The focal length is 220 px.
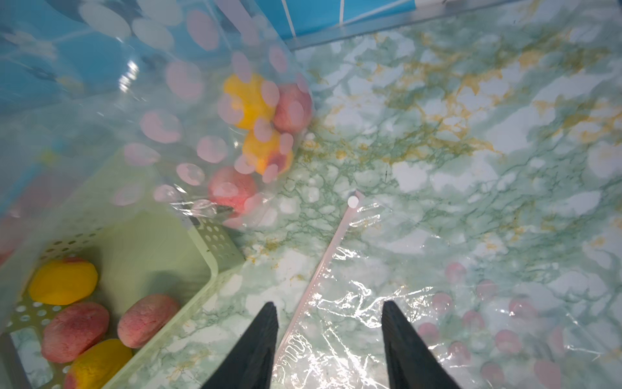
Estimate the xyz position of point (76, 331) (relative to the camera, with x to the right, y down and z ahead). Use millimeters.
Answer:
(-348, 184, 306)

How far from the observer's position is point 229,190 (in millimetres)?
261

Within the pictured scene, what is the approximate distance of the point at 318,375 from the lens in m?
0.293

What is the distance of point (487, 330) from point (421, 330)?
3.15 inches

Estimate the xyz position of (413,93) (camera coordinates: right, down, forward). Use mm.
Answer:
(139, -139, 334)

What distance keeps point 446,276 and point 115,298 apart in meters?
0.506

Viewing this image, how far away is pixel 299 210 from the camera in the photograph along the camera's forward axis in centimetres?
33.0

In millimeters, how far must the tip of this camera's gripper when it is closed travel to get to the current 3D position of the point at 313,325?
243

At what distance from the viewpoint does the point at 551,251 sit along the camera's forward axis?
27.9 cm

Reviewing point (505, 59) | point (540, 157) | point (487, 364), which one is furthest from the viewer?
point (505, 59)

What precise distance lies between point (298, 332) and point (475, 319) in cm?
23.2

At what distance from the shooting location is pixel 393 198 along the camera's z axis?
315 millimetres

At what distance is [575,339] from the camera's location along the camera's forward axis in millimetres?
261

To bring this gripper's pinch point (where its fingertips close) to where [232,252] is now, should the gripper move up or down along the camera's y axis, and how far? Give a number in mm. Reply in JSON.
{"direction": "down", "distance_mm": 30}

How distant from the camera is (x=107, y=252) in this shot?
0.364m

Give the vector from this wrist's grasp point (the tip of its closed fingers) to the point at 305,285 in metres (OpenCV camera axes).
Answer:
(-0.026, 0.077, 0.219)

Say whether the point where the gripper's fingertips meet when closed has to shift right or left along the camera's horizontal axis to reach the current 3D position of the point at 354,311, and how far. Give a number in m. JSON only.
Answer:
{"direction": "right", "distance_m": 0.043}

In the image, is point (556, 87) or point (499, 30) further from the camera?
point (499, 30)

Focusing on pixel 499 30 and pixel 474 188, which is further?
pixel 499 30

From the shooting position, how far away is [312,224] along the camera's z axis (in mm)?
324

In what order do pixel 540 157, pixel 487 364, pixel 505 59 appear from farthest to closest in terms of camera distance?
pixel 505 59, pixel 540 157, pixel 487 364

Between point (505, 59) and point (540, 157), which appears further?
point (505, 59)

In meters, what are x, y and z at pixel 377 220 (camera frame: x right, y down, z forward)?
(0.078, 0.041, 0.313)

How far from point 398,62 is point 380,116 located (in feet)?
0.295

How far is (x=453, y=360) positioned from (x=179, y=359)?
381 millimetres

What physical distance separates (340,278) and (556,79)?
0.406 metres

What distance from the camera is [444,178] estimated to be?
0.310 meters
